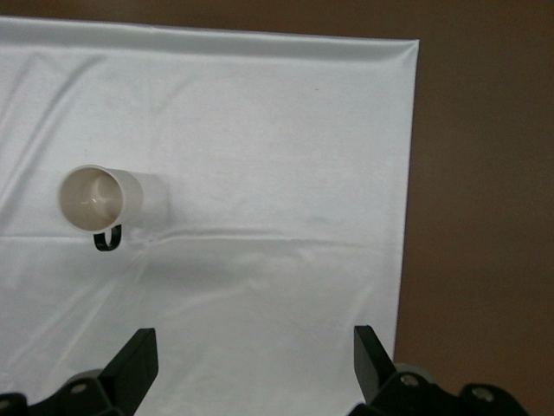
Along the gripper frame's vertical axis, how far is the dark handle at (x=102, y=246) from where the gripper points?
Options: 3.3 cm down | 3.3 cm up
3.3 cm down
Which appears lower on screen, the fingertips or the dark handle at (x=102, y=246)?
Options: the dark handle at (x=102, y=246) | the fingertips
the fingertips
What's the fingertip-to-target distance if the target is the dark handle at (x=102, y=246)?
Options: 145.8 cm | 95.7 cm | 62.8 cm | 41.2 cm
41.2 cm
